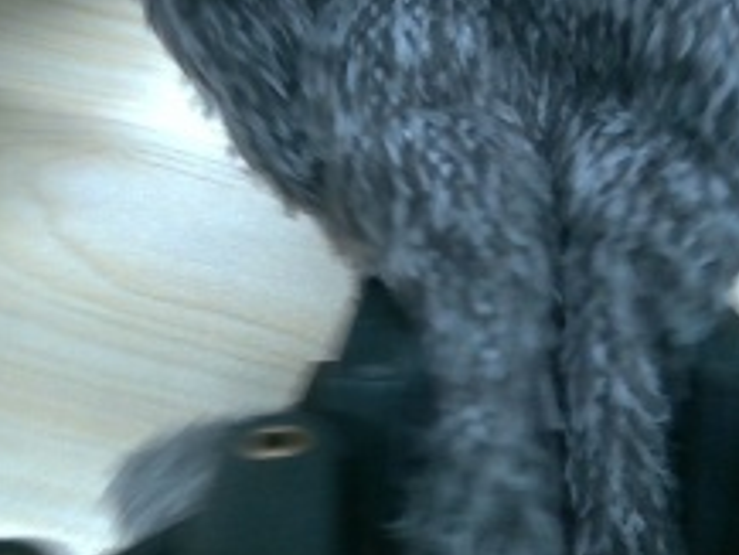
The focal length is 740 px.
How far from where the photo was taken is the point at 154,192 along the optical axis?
0.173 metres

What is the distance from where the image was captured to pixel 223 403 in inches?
6.45

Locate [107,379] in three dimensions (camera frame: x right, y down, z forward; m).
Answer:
(-0.055, 0.022, 0.165)

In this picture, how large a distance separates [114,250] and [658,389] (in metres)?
0.127

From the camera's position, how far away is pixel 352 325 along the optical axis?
0.301 ft

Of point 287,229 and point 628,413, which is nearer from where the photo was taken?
point 628,413

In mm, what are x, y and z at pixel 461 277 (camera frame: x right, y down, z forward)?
(11, 0, 87)

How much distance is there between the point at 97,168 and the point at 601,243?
127 millimetres

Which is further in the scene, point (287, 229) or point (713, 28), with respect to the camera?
point (287, 229)

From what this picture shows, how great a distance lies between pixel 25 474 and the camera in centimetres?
16.1

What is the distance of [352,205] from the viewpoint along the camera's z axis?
0.300ft

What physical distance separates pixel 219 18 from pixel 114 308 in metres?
0.092

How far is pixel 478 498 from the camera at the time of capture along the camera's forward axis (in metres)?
0.083

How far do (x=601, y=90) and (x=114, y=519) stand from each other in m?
0.129

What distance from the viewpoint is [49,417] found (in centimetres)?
16.3

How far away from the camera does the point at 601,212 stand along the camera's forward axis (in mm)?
84

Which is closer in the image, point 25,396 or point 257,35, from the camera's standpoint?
point 257,35
